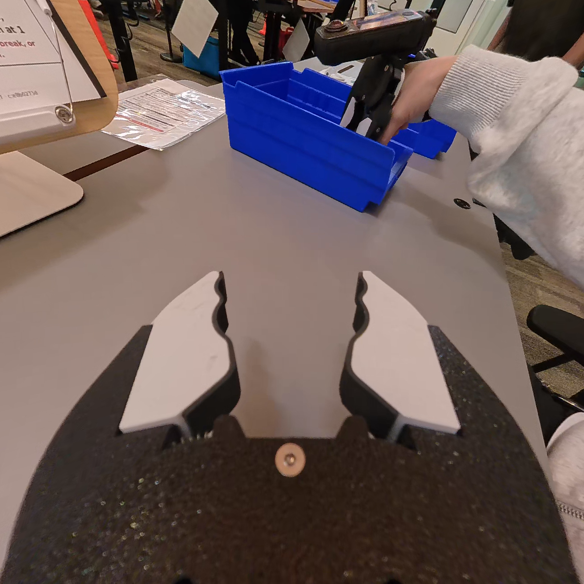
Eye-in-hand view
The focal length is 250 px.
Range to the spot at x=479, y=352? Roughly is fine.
Relative to the camera, the spot at x=479, y=352 sits at a depth of 11 inches.
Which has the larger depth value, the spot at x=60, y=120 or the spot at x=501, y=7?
For the spot at x=60, y=120 versus the spot at x=501, y=7, the deeper object is the spot at x=501, y=7.
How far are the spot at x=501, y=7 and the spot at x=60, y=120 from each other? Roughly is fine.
In the real scene, the spot at x=501, y=7 and the spot at x=60, y=120 are separated by 270 inches, point to point.
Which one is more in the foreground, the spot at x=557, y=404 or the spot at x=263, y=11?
The spot at x=557, y=404 and the spot at x=263, y=11 differ in depth, and the closer of them is the spot at x=557, y=404.
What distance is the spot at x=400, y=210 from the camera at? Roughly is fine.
The depth of the spot at x=400, y=210 is 17 inches.
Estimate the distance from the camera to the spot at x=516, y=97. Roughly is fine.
The z-distance from the camera to the spot at x=516, y=97 is 10 inches.
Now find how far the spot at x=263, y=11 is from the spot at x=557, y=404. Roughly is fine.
Between the spot at x=557, y=404 and the spot at x=263, y=11, the distance is 144 inches.
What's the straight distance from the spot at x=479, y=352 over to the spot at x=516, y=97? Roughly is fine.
Going straight from the spot at x=479, y=352 to the spot at x=516, y=97 covers 11 inches.
